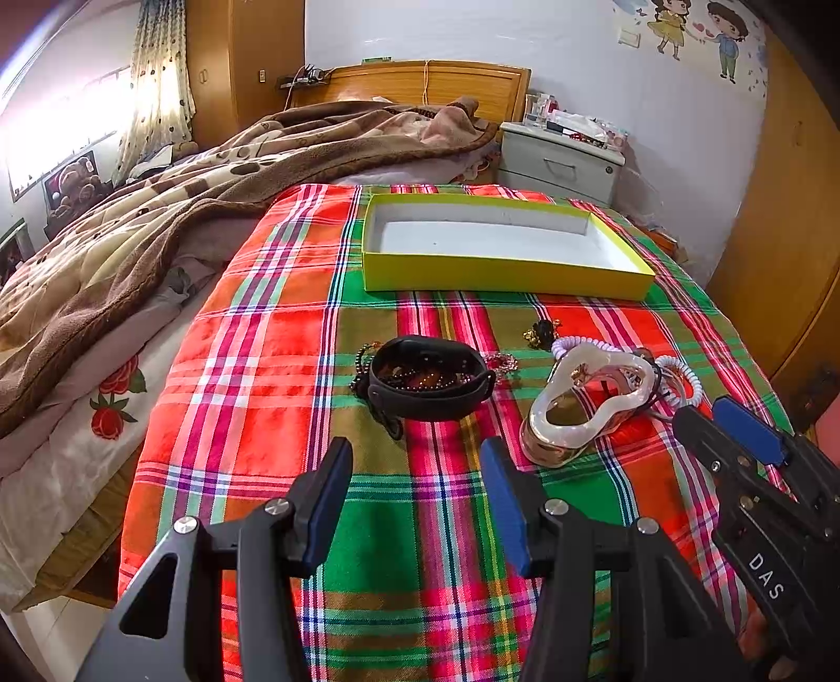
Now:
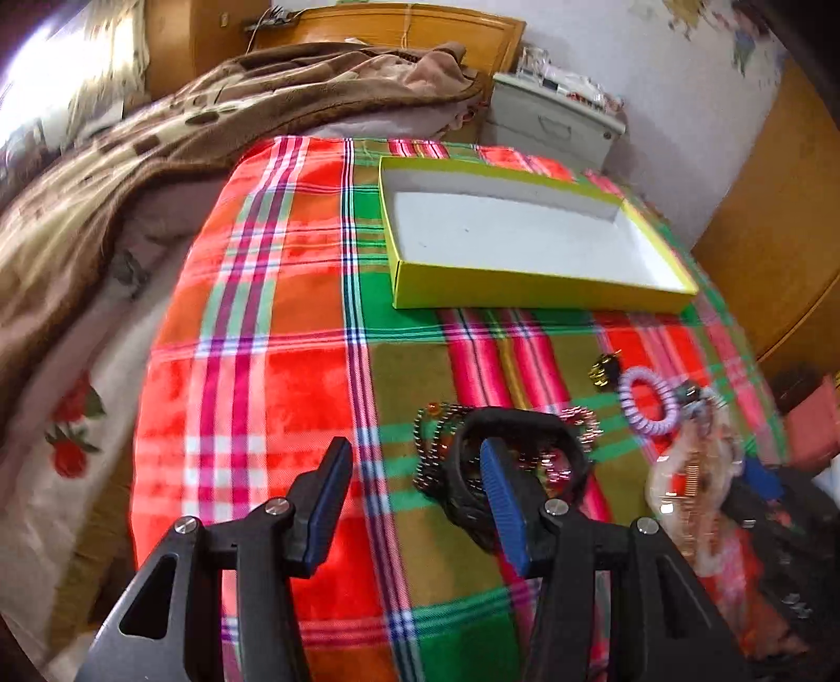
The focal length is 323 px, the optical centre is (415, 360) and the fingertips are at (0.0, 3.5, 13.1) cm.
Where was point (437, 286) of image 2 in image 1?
[395, 273]
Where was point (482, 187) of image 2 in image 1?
[458, 214]
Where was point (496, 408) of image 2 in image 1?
[415, 337]
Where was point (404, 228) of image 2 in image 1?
[386, 244]
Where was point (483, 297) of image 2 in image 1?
[434, 282]
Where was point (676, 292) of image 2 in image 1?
[627, 272]
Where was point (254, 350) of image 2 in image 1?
[264, 312]
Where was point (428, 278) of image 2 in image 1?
[387, 266]
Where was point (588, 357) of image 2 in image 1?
[525, 323]
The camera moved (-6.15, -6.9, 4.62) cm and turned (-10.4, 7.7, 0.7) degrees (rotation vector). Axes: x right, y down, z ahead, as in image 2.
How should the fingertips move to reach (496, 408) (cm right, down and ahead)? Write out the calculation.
In image 1: (415, 337)
Lens distortion: small
With the camera's turn undone = (415, 337) rotated by (10.4, -7.7, -0.7) degrees = (370, 276)
Shift in y = 276 − 408 = -132 px
Pixels from centre = 276 − 360 = -84 px
Depth = (focal length × move down − pixels from centre × move ahead) / shift = (323 × (-6.9) − (-84) × 4.62) / (-132) = (-2228.7 − (-388.08)) / (-132) = -1840.62 / (-132) = 13.9 cm
Right of the camera = (x − centre x) × depth / focal length = (496 − 415) × 13.9 / 323 = 3.5 cm
Down from the camera = (y − centre y) × depth / focal length = (408 − 360) × 13.9 / 323 = 2.1 cm
From the fingertips = (right, down, depth) − fingertips = (3.5, 2.1, 13.9) − (0.0, 3.5, 13.1) = (3.5, -1.4, 0.8) cm
Is that point where the fingertips would close? maybe
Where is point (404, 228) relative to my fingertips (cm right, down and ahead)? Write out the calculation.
In image 1: (386, 244)
Lens distortion: small
With the camera's turn undone = (386, 244) rotated by (10.4, -7.7, -0.7) degrees = (335, 169)
Shift in x = 335 − 404 = -69 px
Pixels from centre = 335 − 415 = -80 px
Depth = (focal length × move right − pixels from centre × move ahead) / shift = (323 × (-6.15) − (-80) × 4.62) / (-69) = (-1986.45 − (-369.6)) / (-69) = -1616.85 / (-69) = 23.4 cm
Right of the camera ≈ -0.8 cm
Down from the camera ≈ -10.2 cm
From the fingertips = (right, down, depth) − fingertips = (-0.8, -10.2, 23.4) − (0.0, 3.5, 13.1) = (-0.8, -13.7, 10.3) cm
Is that point where the fingertips would close? no
